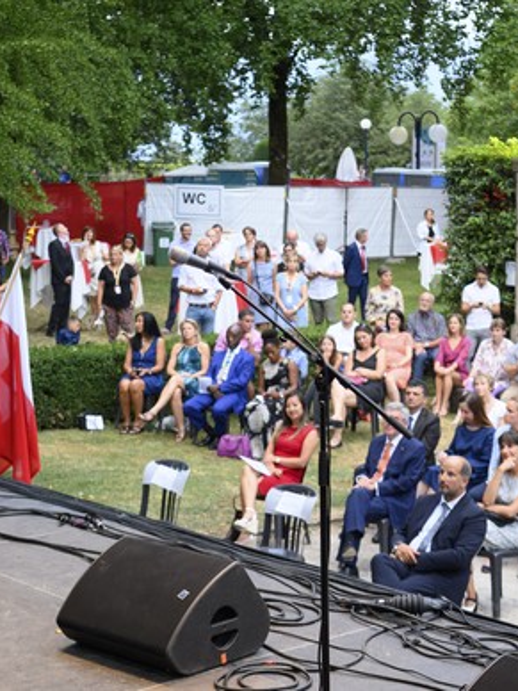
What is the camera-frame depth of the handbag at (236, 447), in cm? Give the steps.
Edges: (216, 449), (252, 449)
Actual span across the view: about 34.8 cm
Span in pixels = 252 - 216 = 36 px
Focal length: about 1510 px
Depth = focal length * actual span / span in pixels = 1510 * 34.8 / 36 = 1459.7 cm
